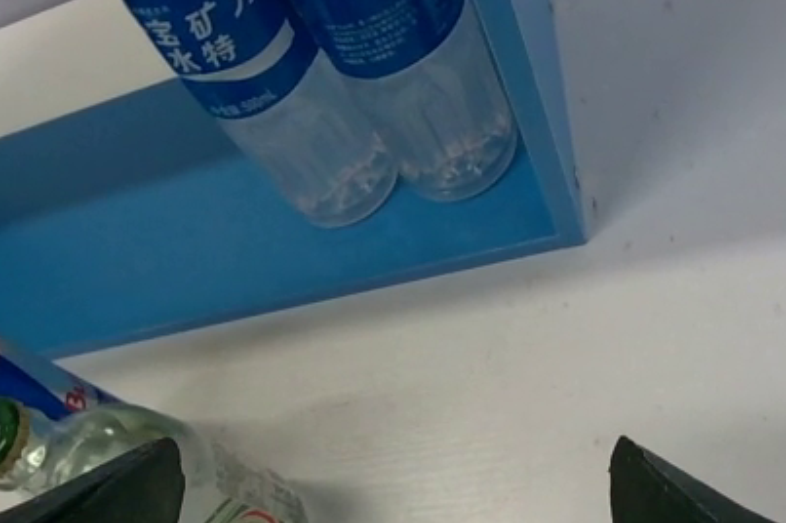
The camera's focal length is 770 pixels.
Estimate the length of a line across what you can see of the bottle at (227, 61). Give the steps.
Physical span ≈ 5.4 cm
Edge pixels: (188, 84), (298, 21)
Span in pixels = sqrt((298 - 188)^2 + (84 - 21)^2) = 127 px
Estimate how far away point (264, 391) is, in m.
0.41
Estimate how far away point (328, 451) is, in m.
0.38
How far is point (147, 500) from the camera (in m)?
0.13
